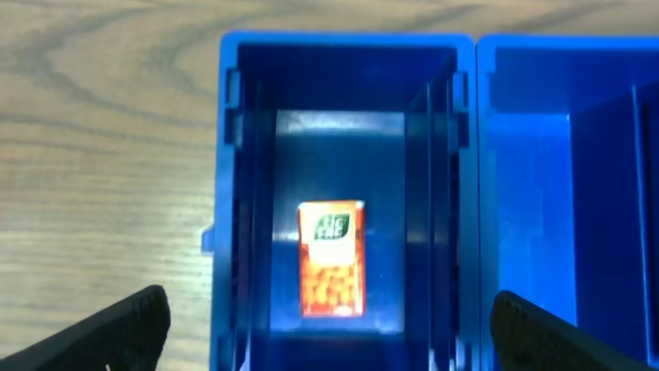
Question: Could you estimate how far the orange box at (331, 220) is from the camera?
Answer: 16.0 centimetres

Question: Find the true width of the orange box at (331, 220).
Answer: 3.0 centimetres

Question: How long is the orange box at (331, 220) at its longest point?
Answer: 5.4 centimetres

